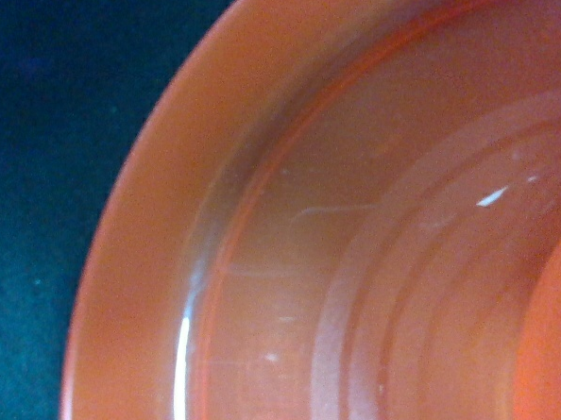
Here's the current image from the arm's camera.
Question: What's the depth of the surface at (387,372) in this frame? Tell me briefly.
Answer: Around 103 mm.

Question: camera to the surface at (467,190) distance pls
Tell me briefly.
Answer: 103 mm from the camera.

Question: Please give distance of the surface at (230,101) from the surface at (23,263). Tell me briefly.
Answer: About 50 mm, straight-line.

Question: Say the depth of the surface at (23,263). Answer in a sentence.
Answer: It's about 107 mm away.

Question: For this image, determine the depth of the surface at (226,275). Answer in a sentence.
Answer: It's roughly 104 mm from the lens.

